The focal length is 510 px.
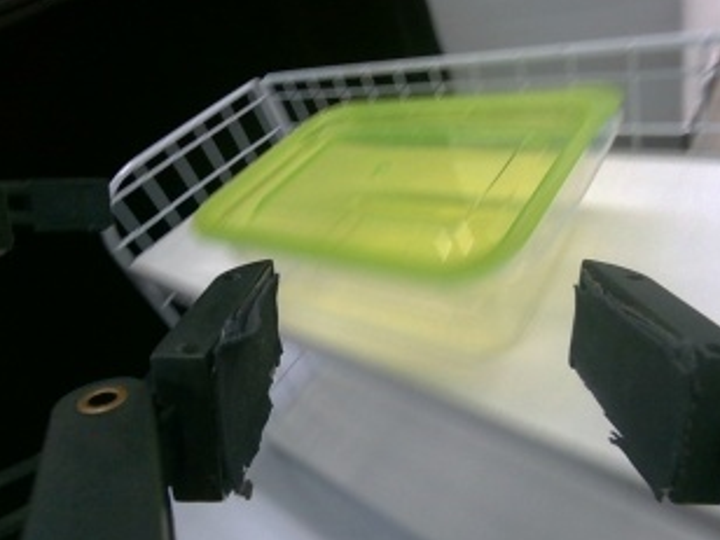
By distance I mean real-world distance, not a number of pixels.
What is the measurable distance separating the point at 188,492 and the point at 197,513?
0.39 meters

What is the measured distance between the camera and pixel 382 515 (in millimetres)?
349

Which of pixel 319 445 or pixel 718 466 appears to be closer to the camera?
pixel 718 466

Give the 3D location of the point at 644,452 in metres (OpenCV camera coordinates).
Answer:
(0.044, 0.028, 0.077)

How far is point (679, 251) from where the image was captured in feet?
0.64

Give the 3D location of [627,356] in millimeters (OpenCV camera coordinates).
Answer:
(43, 14, 80)

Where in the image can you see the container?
(414,183)

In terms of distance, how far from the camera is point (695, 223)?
0.20 metres

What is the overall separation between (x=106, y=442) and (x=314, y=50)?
1.35 metres

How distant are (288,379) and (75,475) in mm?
418

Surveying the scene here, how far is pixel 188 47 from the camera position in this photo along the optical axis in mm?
1141

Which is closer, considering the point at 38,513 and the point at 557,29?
the point at 38,513

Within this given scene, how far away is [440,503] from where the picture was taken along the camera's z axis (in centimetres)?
33.0

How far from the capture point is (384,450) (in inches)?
14.74

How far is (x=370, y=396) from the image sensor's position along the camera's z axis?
417 mm

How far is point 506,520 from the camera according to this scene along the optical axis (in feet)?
1.00

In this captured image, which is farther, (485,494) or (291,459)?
(291,459)

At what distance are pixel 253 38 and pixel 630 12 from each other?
811 mm
